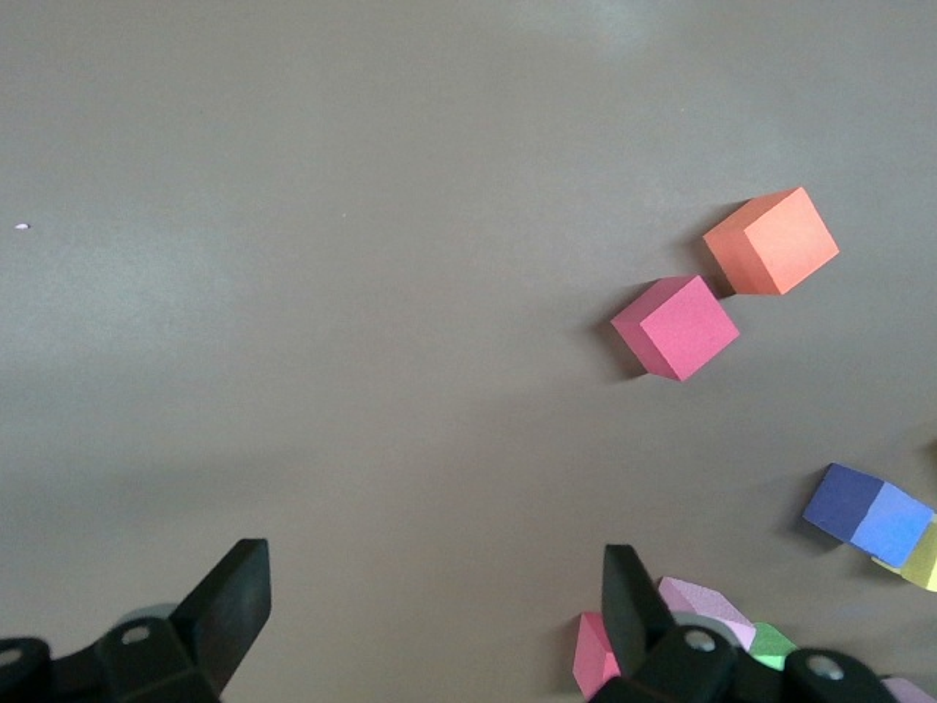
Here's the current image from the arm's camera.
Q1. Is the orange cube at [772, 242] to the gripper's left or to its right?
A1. Right.

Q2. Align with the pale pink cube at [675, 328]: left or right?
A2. Right.

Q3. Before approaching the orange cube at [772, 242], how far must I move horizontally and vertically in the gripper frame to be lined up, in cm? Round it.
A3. Right by 24 centimeters and up by 13 centimeters.

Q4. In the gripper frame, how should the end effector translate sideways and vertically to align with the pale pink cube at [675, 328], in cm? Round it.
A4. Right by 17 centimeters and up by 6 centimeters.

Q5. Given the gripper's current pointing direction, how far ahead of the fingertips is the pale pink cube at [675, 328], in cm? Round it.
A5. 28 centimeters.

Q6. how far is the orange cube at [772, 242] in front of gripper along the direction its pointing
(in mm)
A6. 285 millimeters.

